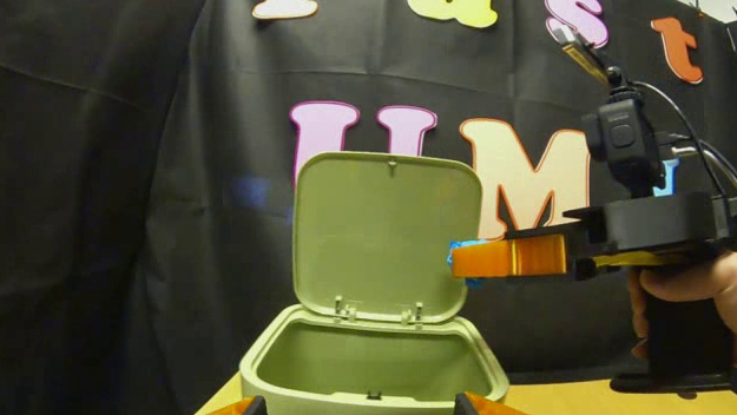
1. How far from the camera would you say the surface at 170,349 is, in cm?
approx. 76.7 centimetres
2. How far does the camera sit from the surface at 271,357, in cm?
approx. 28.3 centimetres
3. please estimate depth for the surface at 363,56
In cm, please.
approx. 76.7 centimetres
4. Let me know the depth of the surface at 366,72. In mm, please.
approx. 764 millimetres
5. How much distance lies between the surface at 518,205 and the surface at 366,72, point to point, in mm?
approx. 459 millimetres
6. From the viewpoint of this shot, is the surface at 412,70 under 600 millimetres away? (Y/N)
N
